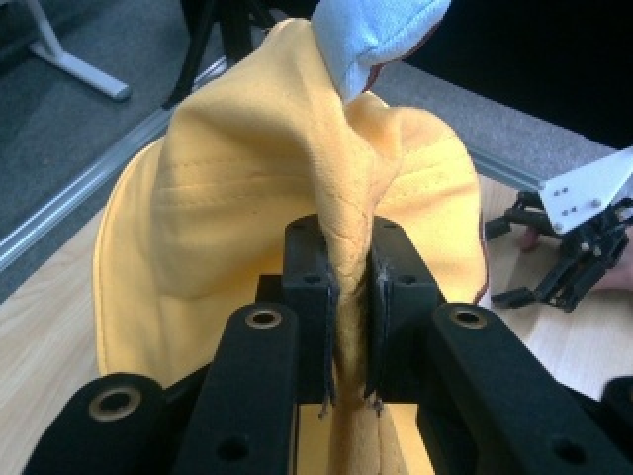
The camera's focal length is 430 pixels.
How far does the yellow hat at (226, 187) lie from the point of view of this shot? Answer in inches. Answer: About 5.1 in
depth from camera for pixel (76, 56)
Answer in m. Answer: About 1.624 m
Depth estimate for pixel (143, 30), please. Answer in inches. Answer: About 68.1 in
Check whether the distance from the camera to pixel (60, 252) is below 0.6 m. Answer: Yes
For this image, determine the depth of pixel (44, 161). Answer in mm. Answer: About 1328 mm
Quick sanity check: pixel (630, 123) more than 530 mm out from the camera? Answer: Yes
